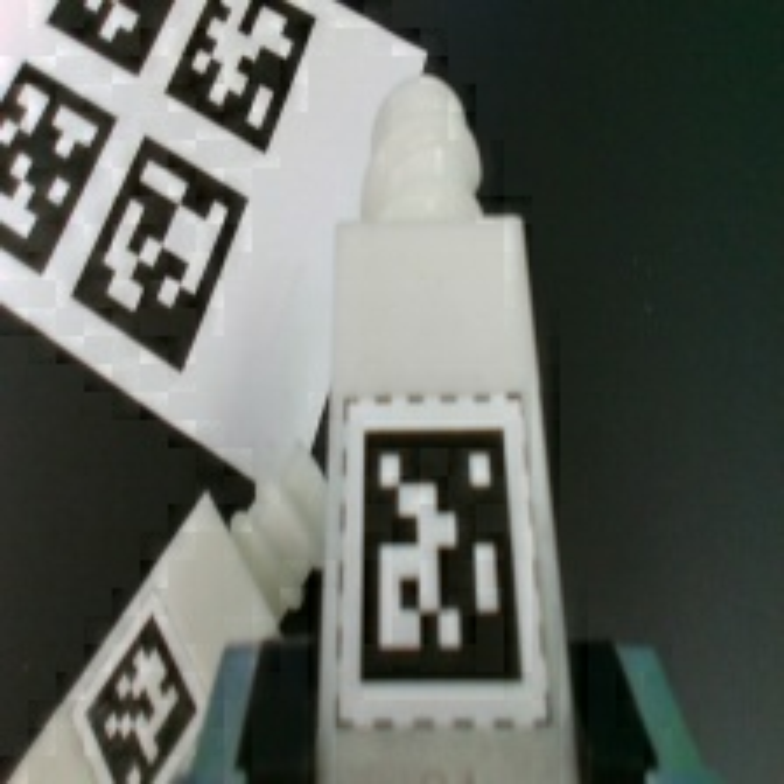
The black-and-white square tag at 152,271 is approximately 0.05 m in width.
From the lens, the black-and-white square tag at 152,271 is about 0.21 m away.
